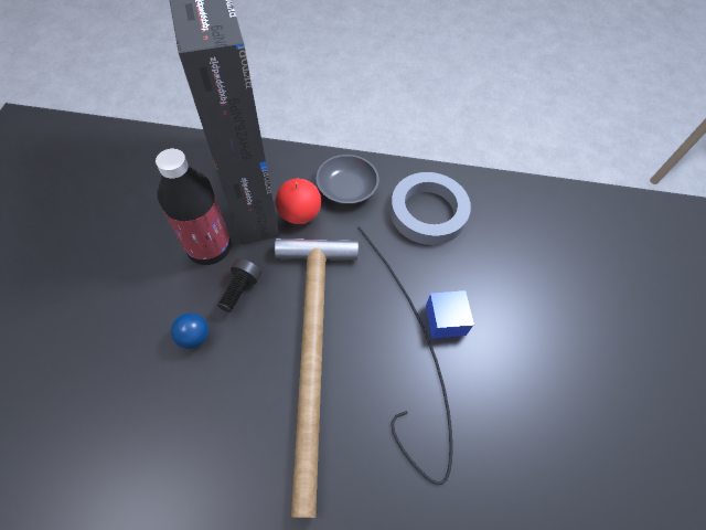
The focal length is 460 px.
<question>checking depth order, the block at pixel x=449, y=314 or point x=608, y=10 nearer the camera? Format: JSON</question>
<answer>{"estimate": "block at pixel x=449, y=314"}</answer>
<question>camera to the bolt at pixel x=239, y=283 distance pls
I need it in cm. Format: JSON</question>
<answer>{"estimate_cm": 58.1}</answer>
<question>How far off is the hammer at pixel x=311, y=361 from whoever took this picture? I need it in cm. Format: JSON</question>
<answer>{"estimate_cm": 53.4}</answer>
